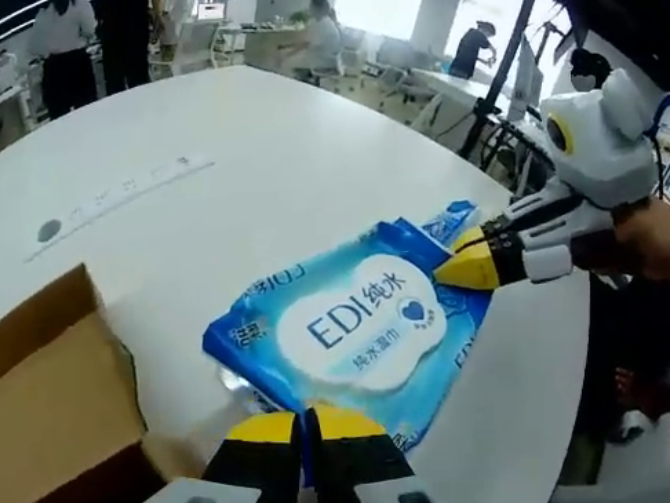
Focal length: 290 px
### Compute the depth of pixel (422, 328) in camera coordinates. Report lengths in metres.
0.159 metres

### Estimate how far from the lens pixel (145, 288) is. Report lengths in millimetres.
216 millimetres

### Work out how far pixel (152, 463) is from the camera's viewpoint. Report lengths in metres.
0.073 metres

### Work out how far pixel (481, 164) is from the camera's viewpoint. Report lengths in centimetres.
193.8 centimetres

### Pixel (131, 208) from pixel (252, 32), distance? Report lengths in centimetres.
370.7 centimetres

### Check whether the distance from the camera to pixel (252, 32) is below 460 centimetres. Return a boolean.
True

